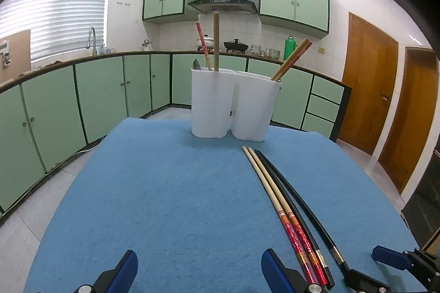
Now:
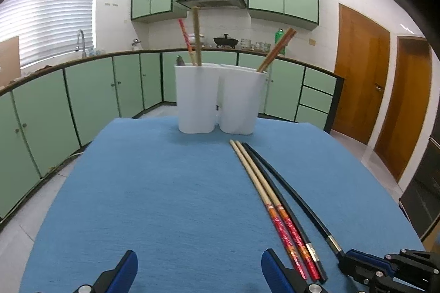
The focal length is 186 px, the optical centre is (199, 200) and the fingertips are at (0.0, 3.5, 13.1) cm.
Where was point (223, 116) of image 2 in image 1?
[236, 122]
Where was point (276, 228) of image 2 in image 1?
[288, 234]
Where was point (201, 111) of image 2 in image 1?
[215, 116]
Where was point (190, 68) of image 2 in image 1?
[207, 72]
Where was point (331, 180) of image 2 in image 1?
[337, 190]
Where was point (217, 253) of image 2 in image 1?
[219, 255]
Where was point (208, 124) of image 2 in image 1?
[221, 130]
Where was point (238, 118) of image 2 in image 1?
[250, 125]
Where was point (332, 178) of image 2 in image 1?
[338, 188]
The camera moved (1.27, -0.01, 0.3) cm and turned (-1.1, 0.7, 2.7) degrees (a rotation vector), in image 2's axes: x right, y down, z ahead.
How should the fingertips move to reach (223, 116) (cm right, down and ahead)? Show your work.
Same point in image 1: (236, 122)
Lens distortion: small
Without the rotation = (236, 122) rotated by (1.1, -0.7, -2.7) degrees = (230, 116)
Shift in x = 230 - 223 = 7 px, too small to triangulate
Depth ≈ 30.0 cm
Right of the camera ≈ 4.2 cm
Down from the camera ≈ -14.7 cm
From the fingertips = (right, down, depth) - fingertips = (4.2, -14.7, 30.0) - (0.0, 3.5, 13.1) = (4.2, -18.2, 16.9) cm
Between the fingers? no
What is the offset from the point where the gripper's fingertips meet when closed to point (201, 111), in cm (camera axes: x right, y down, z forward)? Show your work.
Same point in image 1: (215, 116)
Lens distortion: small
Without the rotation = (215, 116) rotated by (1.1, -0.7, -2.7) degrees = (209, 111)
Shift in x = 209 - 201 = 8 px, too small to triangulate
Depth ≈ 28.0 cm
Right of the camera ≈ 0.3 cm
Down from the camera ≈ -14.6 cm
From the fingertips = (right, down, depth) - fingertips = (0.3, -14.6, 28.0) - (0.0, 3.5, 13.1) = (0.3, -18.1, 14.9) cm
Between the fingers? no
